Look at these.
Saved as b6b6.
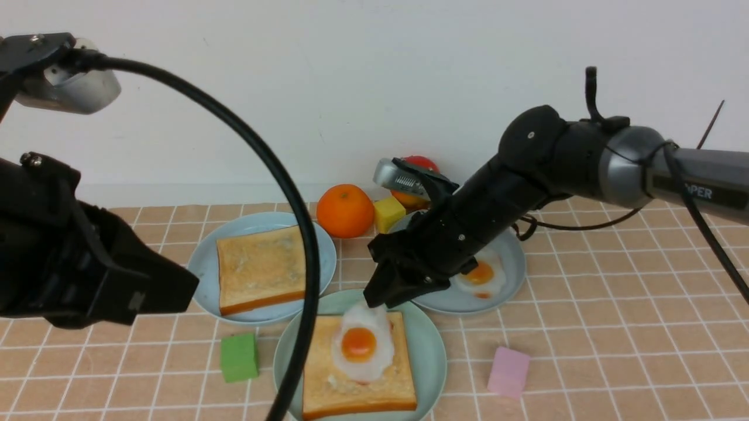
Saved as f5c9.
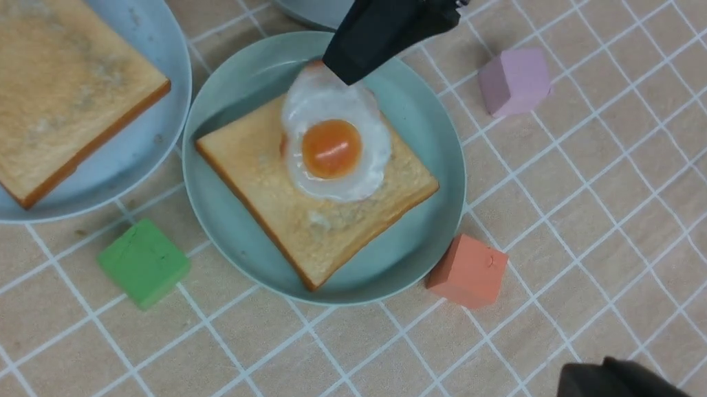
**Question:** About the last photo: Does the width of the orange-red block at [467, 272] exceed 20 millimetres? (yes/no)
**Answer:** Yes

